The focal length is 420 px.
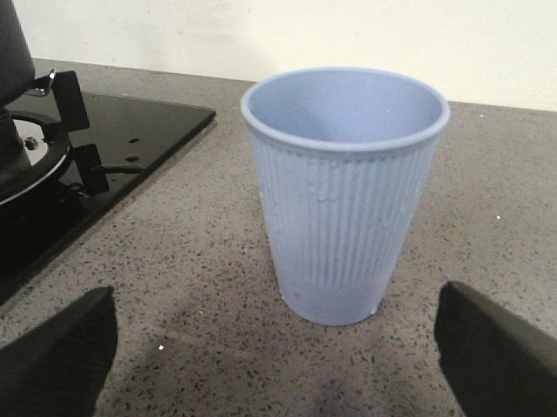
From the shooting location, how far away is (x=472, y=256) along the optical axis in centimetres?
25.3

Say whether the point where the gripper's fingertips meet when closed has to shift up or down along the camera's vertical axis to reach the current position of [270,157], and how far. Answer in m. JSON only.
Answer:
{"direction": "up", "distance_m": 0.048}

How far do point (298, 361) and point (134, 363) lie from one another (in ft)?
0.246

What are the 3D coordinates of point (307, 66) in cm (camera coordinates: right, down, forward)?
(2.9, -14.9, 47.7)

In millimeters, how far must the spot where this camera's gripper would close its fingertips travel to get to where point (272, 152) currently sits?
63

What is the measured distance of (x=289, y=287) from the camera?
0.208 metres

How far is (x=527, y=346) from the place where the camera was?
8.1cm

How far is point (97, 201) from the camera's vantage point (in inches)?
11.55

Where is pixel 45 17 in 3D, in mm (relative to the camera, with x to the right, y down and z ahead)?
(-304, -234, 554)

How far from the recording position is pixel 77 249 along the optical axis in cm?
26.3

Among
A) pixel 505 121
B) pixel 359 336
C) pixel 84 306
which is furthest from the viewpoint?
pixel 505 121

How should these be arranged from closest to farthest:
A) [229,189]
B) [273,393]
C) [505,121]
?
[273,393], [229,189], [505,121]

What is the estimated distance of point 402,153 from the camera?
0.476 feet

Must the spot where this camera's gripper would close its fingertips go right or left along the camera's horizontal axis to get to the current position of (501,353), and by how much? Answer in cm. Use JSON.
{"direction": "right", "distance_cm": 4.4}

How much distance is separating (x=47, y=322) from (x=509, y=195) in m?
0.301

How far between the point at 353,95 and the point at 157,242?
0.149m

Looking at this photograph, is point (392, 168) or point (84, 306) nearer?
point (84, 306)

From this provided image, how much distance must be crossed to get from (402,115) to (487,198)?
5.50 inches

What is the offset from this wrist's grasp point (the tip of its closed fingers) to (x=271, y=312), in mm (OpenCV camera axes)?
(-6, 27, 103)

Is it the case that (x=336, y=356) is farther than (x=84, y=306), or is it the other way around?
(x=336, y=356)

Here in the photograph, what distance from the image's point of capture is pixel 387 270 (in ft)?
0.647

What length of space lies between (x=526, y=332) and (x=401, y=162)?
0.074 meters

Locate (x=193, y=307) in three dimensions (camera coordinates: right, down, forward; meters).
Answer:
(-0.046, 0.057, 0.224)

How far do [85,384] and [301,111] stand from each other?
15.4cm

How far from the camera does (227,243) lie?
0.265 m

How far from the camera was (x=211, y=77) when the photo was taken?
0.519 metres

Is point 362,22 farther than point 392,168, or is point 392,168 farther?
point 362,22
